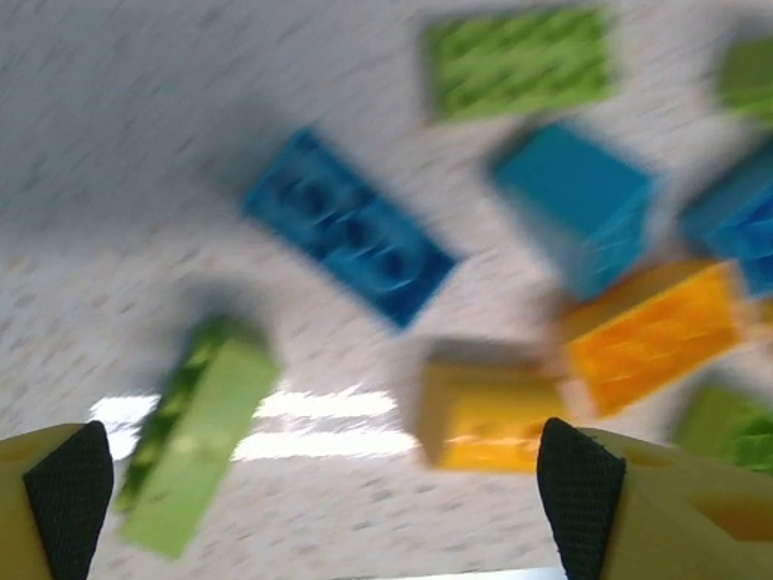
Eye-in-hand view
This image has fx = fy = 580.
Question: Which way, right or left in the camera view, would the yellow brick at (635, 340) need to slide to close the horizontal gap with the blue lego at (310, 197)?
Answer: left

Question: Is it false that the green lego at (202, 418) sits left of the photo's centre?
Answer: no

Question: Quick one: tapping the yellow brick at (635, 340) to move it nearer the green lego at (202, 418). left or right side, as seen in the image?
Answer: right

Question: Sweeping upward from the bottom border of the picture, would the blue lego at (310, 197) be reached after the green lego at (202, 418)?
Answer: yes

